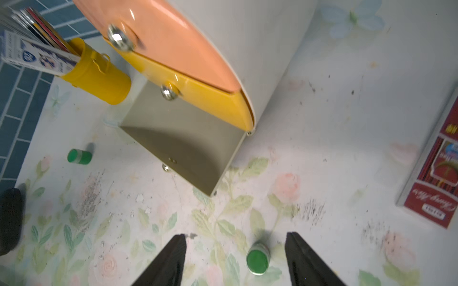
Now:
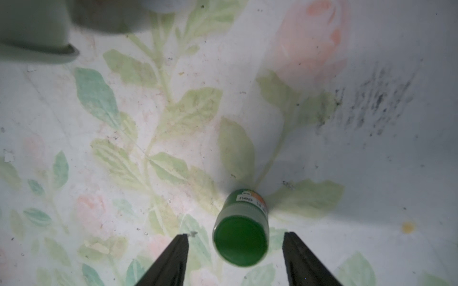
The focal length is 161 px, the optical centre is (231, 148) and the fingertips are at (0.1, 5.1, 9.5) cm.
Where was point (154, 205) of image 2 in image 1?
[214, 246]
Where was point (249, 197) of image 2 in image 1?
[262, 246]
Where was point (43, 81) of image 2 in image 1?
[179, 180]
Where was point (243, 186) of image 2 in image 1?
[259, 241]
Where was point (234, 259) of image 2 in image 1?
[254, 270]
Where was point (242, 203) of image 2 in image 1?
[258, 246]
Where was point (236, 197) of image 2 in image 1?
[256, 245]
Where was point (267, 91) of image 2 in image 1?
[271, 200]
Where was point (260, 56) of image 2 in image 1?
[268, 187]
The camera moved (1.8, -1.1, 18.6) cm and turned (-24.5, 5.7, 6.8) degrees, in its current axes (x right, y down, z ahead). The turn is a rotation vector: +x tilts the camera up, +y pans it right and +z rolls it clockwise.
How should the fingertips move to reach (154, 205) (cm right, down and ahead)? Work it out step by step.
In image 1: (214, 246)
Lens distortion: small
With the camera's turn undone = (214, 246) rotated by (24.5, -5.7, -6.8) degrees = (207, 170)
Disparity in x = 207 − 154 = 53 px
Pixels from centre = 207 − 231 = -24 px
Depth = (focal length × move right − pixels from centre × move ahead) / disparity = (161 × 1.8 − (-24) × 18.6) / 53 = (289.8 − (-446.4)) / 53 = 736.2 / 53 = 13.9 cm
Right of the camera ≈ -6.7 cm
Down from the camera ≈ 4.7 cm
From the fingertips = (right, down, depth) − fingertips = (-6.7, 4.7, 13.9) − (0.1, 5.1, 9.5) = (-6.8, -0.4, 4.4) cm
Would the fingertips close on that exact spot? no
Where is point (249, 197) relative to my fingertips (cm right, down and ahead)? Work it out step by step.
In image 1: (262, 246)
Lens distortion: small, but non-square pixels can throw off triangulation
Depth by eye ≈ 10.8 cm
Right of the camera ≈ 1.2 cm
Down from the camera ≈ 3.1 cm
From the fingertips = (right, down, depth) − fingertips = (1.2, 3.1, 10.8) − (0.1, 5.1, 9.5) = (1.1, -2.0, 1.3) cm
Would the fingertips close on that exact spot? no
